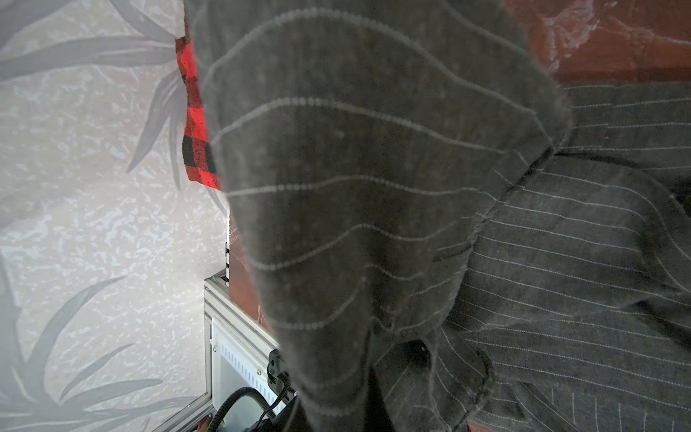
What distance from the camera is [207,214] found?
478 mm

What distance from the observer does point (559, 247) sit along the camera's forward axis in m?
0.159

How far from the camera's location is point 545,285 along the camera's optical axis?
16.4 cm

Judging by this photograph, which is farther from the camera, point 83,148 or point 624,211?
point 83,148

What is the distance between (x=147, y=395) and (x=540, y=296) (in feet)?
2.186

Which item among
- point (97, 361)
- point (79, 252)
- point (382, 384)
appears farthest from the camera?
point (97, 361)

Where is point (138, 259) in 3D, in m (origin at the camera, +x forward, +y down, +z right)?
(0.406, 0.069, -0.344)

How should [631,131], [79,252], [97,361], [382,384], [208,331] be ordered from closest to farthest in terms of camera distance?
[382,384]
[631,131]
[79,252]
[97,361]
[208,331]

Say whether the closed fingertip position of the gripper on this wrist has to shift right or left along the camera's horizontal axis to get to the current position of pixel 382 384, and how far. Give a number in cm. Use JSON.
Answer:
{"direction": "right", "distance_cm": 1.8}

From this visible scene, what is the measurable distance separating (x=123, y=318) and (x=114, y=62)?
1.224 ft

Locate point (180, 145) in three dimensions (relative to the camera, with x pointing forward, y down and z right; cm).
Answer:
(41.0, -11.0, -27.7)

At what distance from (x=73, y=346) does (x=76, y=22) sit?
1.385 ft

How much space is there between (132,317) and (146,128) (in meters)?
0.302

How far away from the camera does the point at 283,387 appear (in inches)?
14.32

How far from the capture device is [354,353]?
0.065 m

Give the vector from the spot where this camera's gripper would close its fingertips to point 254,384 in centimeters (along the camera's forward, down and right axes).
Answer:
(34.8, 23.7, -16.3)

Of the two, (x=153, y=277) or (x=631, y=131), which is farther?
(x=153, y=277)

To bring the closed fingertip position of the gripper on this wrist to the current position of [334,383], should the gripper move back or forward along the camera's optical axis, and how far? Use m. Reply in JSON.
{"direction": "back", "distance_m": 0.034}

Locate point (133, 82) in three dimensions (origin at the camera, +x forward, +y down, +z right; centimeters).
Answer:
(34.4, -17.7, -29.9)

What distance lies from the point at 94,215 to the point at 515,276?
515mm

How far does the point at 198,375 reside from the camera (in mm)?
555

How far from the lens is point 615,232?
14.6 cm

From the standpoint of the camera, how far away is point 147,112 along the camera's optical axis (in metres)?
0.365

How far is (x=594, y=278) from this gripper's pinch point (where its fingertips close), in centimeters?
17.0

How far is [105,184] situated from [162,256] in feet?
0.460

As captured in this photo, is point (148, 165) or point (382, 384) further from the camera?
point (148, 165)

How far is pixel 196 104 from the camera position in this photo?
29.9 cm
